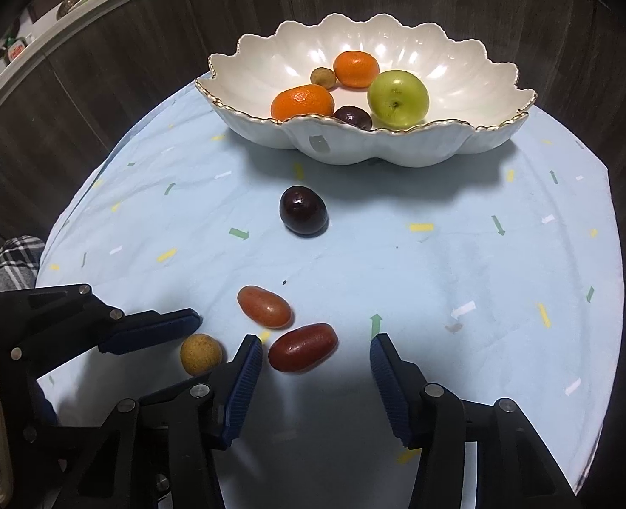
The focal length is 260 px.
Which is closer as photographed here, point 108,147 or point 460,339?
point 460,339

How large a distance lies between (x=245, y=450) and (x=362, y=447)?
0.190 feet

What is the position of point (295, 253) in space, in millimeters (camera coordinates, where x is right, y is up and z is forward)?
(-10, 1, 152)

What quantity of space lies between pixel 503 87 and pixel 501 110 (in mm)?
42

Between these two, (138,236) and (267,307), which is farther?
(138,236)

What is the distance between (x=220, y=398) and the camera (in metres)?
0.071

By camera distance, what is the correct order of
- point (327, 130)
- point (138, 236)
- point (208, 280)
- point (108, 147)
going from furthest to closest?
point (108, 147) > point (138, 236) > point (208, 280) > point (327, 130)

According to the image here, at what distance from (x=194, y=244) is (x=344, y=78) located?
8.04 inches

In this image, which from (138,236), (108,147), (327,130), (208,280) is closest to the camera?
(327,130)

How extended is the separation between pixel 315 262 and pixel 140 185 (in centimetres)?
19.0

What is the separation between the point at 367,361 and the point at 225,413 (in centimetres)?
7.4

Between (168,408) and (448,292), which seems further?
(448,292)

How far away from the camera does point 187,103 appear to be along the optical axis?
0.269 meters

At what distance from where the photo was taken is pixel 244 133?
15.5cm

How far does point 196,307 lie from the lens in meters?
0.143

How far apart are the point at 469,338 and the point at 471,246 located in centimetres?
5.6

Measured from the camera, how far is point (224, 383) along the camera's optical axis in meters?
0.078

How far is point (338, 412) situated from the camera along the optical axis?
10.7 cm

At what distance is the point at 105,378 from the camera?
0.122 m

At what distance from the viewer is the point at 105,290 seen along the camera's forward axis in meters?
0.157

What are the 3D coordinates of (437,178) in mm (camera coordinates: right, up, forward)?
(87, 55, 166)

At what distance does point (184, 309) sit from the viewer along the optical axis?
131mm

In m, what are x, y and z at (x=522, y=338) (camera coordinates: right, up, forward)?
(0.116, -0.044, 0.105)
